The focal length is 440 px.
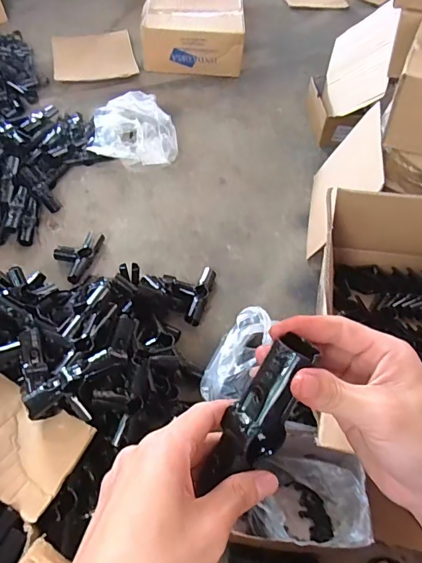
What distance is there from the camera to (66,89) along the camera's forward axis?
1.396m

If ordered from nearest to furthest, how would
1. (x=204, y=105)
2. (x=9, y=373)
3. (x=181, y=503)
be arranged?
(x=181, y=503)
(x=9, y=373)
(x=204, y=105)

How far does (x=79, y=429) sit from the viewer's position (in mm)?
634

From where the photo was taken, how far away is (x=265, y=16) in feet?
6.080

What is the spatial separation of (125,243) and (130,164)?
0.279 metres

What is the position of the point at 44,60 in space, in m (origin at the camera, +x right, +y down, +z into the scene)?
(-0.553, -0.737, 1.457)

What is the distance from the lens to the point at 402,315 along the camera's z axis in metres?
0.802

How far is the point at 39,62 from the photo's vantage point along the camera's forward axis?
1.440m

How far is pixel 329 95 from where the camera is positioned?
1316 mm

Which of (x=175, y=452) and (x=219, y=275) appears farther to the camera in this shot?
(x=219, y=275)

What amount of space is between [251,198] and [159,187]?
243 millimetres

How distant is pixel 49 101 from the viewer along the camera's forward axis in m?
1.345

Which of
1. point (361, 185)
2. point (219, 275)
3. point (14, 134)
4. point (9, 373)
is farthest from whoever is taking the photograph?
point (14, 134)

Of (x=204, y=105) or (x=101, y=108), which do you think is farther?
(x=204, y=105)

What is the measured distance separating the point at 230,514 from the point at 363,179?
0.770m

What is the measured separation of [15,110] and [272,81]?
84.2cm

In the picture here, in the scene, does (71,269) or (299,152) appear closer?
(71,269)

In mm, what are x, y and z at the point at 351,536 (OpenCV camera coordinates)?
(199, 360, 619)

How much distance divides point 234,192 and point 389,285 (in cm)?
48.2

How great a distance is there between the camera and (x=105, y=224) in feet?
3.478

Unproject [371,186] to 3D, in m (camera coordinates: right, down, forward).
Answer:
(0.311, -0.183, 0.846)

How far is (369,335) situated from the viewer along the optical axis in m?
0.294

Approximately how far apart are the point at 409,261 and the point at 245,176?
51.5cm
